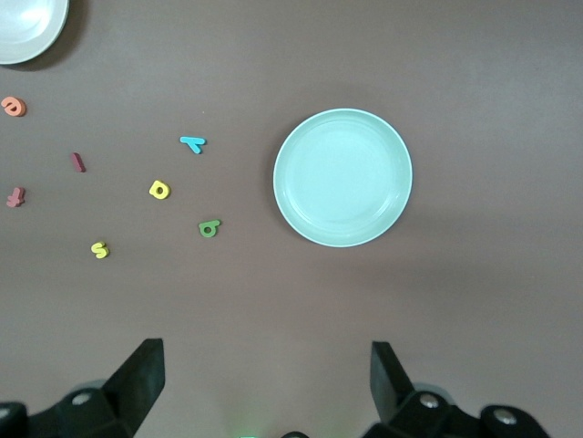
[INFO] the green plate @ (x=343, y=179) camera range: 52cm.
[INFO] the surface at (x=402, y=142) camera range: 49cm.
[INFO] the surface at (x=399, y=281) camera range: 57cm.
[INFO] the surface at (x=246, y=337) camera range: 60cm.
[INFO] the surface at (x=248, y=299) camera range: 58cm.
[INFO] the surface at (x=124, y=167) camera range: 52cm.
